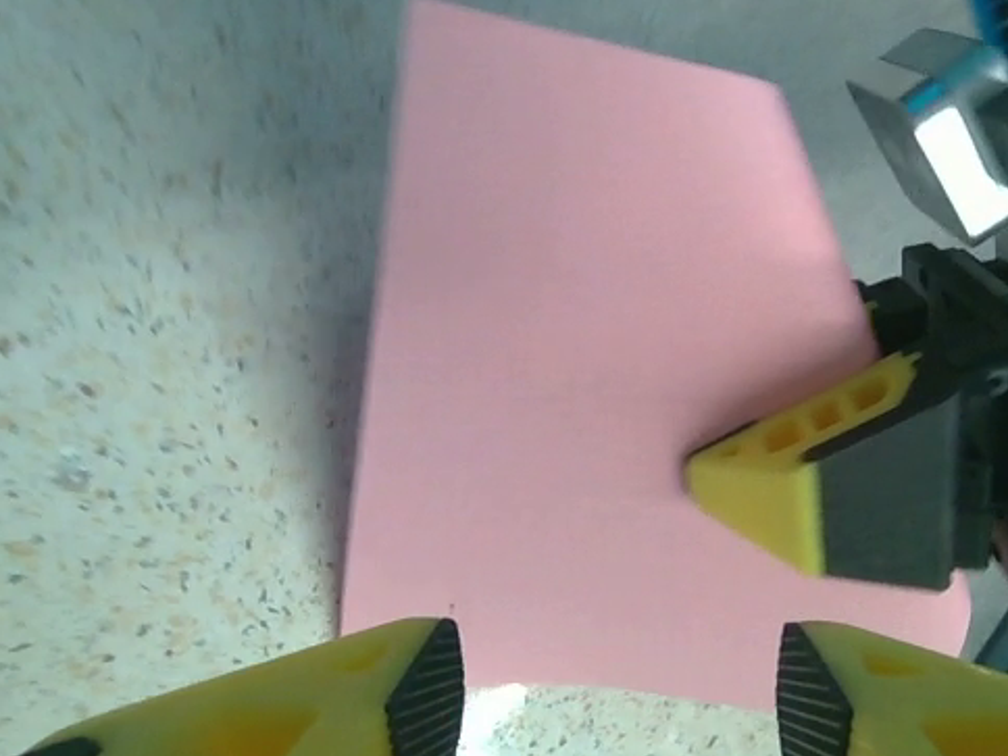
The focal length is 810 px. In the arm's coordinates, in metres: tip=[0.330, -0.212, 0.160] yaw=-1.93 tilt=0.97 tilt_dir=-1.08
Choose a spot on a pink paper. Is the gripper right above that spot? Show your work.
Pink paper: pixel (615, 278)
Where the gripper would land: (200, 581)
Error right in the image: about 0.066 m
Error up in the image: about 0.075 m
Image right, in the arm's axes = (cos(yaw), sin(yaw)) = (cos(-1.93), sin(-1.93)) = (-0.352, -0.936)
Image up, in the arm's axes = (-sin(yaw), cos(yaw)) = (0.936, -0.352)
Move = error right * image right + error up * image up = 0.066 * (-0.352, -0.936) + 0.075 * (0.936, -0.352) = (0.047, -0.088) m
Target = tip + move = (0.330, -0.212) + (0.047, -0.088) = (0.377, -0.300) m
Distance to move = sqrt(0.047^2 + (-0.088)^2) = 0.100 m
Lined up (within 0.02 m)? 0.100 >= 0.02, so no
